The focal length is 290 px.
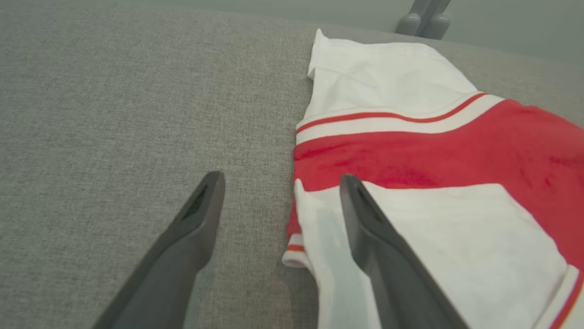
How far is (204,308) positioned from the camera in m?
0.109

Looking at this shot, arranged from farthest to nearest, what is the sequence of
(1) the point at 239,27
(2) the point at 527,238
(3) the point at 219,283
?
1. (1) the point at 239,27
2. (2) the point at 527,238
3. (3) the point at 219,283

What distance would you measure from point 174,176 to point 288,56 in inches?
4.14

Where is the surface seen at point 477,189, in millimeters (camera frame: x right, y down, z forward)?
(89, 12, 145)

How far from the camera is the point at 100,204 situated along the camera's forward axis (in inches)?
4.80

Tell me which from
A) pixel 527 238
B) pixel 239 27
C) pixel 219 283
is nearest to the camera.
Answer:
pixel 219 283

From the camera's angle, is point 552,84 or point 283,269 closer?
point 283,269

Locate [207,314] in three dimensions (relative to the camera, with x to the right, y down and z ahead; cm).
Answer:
(-3.2, 5.7, 10.8)

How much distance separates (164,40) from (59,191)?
0.360ft

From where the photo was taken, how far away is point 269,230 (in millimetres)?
127

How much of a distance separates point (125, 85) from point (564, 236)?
0.235 m

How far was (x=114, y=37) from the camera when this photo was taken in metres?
0.175

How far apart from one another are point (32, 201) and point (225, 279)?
0.302 feet

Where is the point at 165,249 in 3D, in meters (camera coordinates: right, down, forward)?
(-0.032, 0.022, 0.072)

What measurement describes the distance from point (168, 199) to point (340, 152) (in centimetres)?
8.3

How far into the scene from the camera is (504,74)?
0.697ft

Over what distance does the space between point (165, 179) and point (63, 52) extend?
0.112 meters

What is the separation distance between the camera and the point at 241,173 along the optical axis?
0.456ft

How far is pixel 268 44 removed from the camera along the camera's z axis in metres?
0.190

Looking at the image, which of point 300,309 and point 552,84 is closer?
point 300,309

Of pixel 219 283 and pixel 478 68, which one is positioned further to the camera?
pixel 478 68

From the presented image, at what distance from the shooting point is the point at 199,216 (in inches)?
3.26

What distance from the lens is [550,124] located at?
15.9cm
